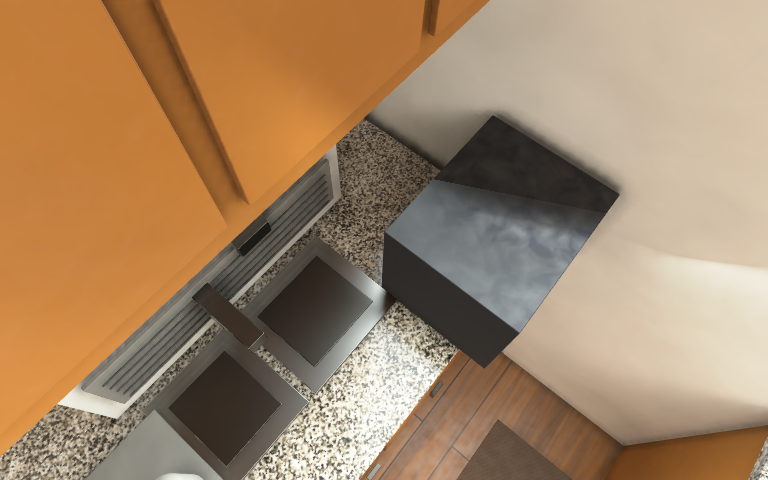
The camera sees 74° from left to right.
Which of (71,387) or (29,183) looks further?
(71,387)

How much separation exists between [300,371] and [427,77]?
2.349ft

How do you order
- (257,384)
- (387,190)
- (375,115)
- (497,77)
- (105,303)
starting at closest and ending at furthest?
(105,303) → (497,77) → (257,384) → (387,190) → (375,115)

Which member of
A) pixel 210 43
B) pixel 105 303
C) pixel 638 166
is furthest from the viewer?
pixel 638 166

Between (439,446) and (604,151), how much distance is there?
138.0 cm

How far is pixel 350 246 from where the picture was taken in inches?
49.33

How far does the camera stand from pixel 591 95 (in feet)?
2.917

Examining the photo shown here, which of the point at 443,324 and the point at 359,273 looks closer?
the point at 443,324

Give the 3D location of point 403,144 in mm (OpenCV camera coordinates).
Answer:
(55, -269, 1428)

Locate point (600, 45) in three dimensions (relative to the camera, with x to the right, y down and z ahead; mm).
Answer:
(346, -311, 809)

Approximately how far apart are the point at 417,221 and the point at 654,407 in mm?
1129

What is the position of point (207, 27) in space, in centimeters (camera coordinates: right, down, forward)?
(-11.0, -13.3, 31.6)

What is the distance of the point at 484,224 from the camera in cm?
94.9

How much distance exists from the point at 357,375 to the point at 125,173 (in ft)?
2.831

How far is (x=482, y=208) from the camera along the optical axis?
3.161 feet

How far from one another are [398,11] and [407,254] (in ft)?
1.695

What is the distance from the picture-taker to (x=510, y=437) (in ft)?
6.382

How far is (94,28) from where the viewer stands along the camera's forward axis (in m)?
0.259

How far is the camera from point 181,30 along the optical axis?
302mm

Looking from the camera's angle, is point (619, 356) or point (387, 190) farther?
point (619, 356)

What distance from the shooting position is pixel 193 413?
3.487 ft

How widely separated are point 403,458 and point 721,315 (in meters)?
1.249

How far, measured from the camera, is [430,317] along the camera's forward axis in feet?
3.674
